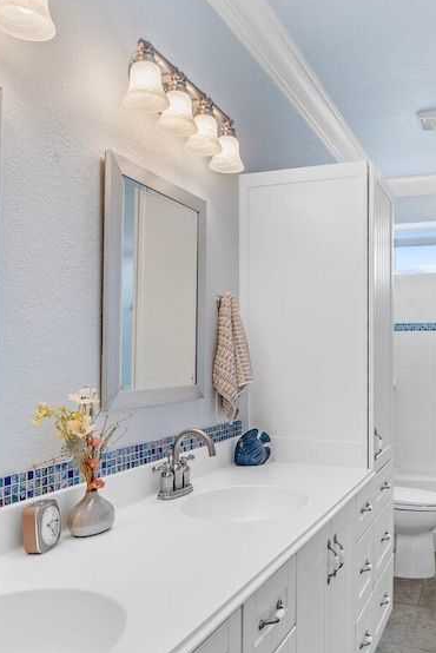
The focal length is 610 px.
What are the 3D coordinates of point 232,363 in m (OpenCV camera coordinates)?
(0.06, 0.14, 2.23)

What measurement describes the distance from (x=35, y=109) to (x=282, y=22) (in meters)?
1.51

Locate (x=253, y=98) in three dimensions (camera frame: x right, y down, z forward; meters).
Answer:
(0.16, -0.93, 2.66)

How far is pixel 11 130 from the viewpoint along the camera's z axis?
1403 mm

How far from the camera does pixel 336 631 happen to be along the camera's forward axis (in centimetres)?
165

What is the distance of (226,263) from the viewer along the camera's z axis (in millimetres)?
2425

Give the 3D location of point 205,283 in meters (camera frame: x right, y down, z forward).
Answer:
(-0.04, -0.15, 2.22)

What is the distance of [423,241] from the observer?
4.15 m

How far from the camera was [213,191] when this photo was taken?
7.65 feet

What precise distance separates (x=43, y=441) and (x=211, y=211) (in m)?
1.18

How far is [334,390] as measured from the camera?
91.5 inches

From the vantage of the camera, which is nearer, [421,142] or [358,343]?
[358,343]

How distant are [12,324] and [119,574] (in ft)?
1.93

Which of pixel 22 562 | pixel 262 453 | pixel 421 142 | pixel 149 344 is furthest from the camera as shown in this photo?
pixel 421 142

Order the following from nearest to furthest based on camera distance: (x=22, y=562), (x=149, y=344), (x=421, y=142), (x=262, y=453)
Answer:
(x=22, y=562), (x=149, y=344), (x=262, y=453), (x=421, y=142)

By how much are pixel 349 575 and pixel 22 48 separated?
5.36 ft

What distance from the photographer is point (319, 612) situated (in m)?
1.50

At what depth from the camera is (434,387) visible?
4081 millimetres

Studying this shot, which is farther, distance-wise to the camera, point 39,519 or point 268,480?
point 268,480

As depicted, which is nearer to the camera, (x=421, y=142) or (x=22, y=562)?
(x=22, y=562)

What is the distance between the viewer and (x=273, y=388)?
244 centimetres

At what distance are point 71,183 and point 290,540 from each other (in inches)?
39.3

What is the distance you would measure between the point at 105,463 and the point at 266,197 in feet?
4.40
